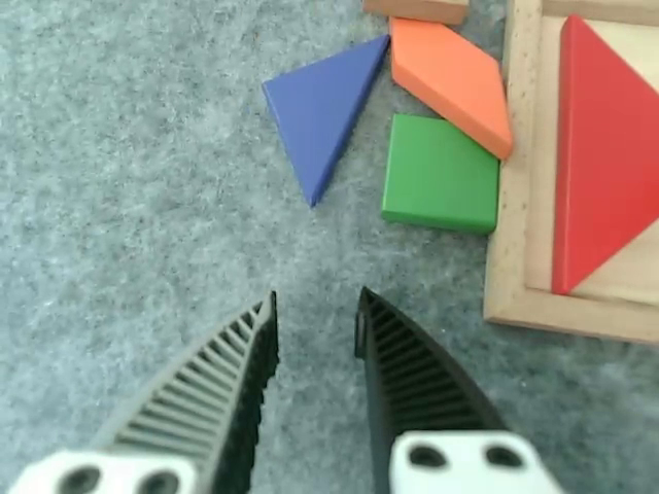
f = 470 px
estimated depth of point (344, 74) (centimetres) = 15.2
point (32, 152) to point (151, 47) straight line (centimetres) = 5.4
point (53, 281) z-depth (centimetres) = 14.9
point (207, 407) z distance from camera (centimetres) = 8.8
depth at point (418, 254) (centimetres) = 14.4
